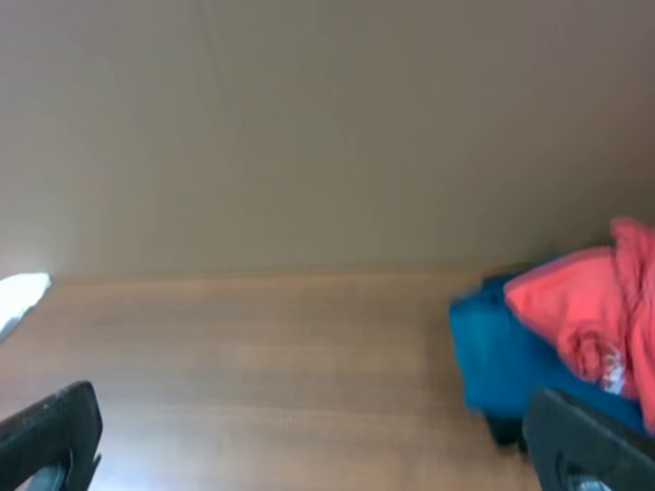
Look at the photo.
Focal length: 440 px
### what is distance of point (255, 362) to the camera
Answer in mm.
around 578 millimeters

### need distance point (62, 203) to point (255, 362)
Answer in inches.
around 15.5 inches

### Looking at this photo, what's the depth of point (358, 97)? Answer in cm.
around 49.1 centimeters

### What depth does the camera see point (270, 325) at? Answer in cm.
around 62.3 centimeters

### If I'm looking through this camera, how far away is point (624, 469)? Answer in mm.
around 67 millimeters

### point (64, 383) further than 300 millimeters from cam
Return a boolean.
true

